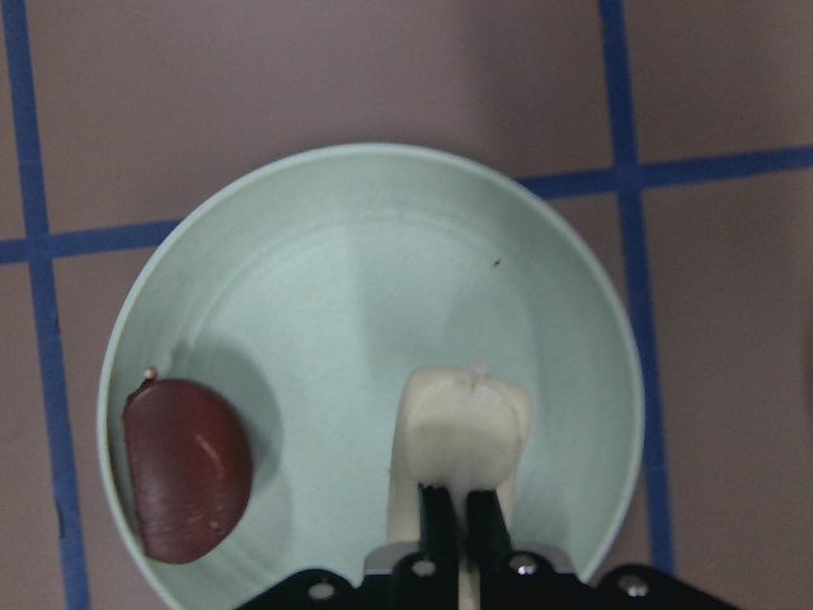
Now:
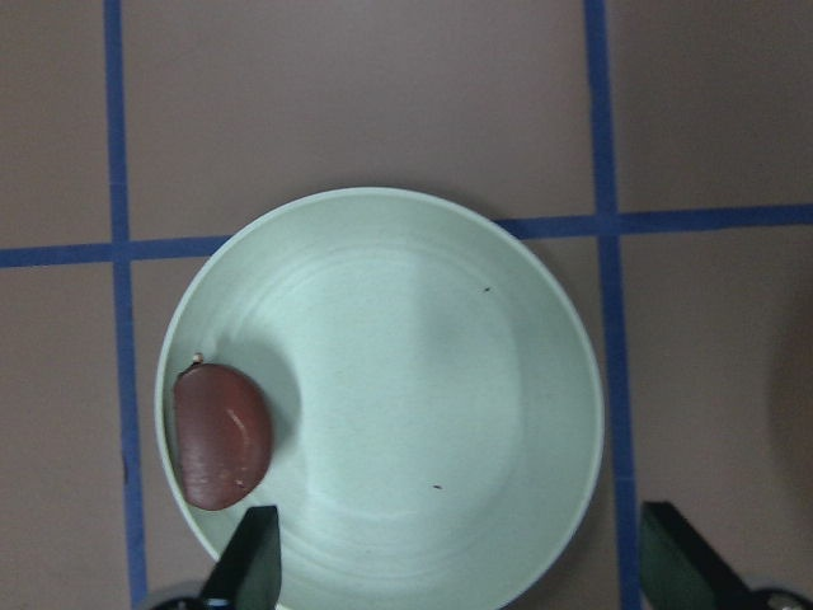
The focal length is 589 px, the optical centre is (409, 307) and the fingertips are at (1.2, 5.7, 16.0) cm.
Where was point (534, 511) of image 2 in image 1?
[564, 518]
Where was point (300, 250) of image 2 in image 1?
[270, 231]
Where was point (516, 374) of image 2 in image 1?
[533, 360]
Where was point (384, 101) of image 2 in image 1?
[359, 48]
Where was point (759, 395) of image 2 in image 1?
[794, 364]
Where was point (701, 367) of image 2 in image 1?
[735, 337]
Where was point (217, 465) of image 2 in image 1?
[184, 507]
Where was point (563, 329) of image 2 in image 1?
[590, 303]
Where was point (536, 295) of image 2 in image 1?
[557, 265]
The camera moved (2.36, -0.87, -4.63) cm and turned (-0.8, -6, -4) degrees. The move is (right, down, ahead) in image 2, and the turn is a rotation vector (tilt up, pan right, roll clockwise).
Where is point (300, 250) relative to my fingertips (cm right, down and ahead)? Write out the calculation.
In image 1: (270, 231)
Lens distortion: small
Corrected for the turn = (270, 231) rotated by (0.8, 6, 4) degrees = (339, 217)
Parallax in x = 339 - 300 = 39 px
Pixels from centre = 339 - 409 = -70 px
Depth = (focal length · move right - pixels from centre · move ahead) / parallax = (589 · 2.36 - (-70) · (-4.63)) / 39 = (1390.04 - 324.1) / 39 = 1065.94 / 39 = 27.3 cm
Right of the camera = (x - centre x) · depth / focal length = (300 - 409) · 27.3 / 589 = -5.1 cm
Down from the camera = (y - centre y) · depth / focal length = (250 - 307) · 27.3 / 589 = -2.6 cm
From the fingertips = (right, down, depth) - fingertips = (-5.1, -2.6, 27.3) - (1.2, 5.7, 16.0) = (-6.3, -8.3, 11.3) cm
Between the fingers? no
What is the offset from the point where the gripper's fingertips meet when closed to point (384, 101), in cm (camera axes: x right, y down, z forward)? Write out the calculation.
In image 1: (359, 48)
Lens distortion: small
Corrected for the turn = (359, 48) rotated by (0.8, 6, 4) degrees = (439, 38)
Parallax in y = 38 - 101 = -63 px
Pixels from centre = 38 - 307 = -269 px
Depth = (focal length · move down - pixels from centre · move ahead) / parallax = (589 · (-0.87) - (-269) · (-4.63)) / (-63) = (-512.43 - 1245.47) / (-63) = -1757.9 / (-63) = 27.9 cm
Right of the camera = (x - centre x) · depth / focal length = (384 - 409) · 27.9 / 589 = -1.2 cm
Down from the camera = (y - centre y) · depth / focal length = (101 - 307) · 27.9 / 589 = -9.8 cm
From the fingertips = (right, down, depth) - fingertips = (-1.2, -9.8, 27.9) - (1.2, 5.7, 16.0) = (-2.4, -15.5, 11.9) cm
Between the fingers? no
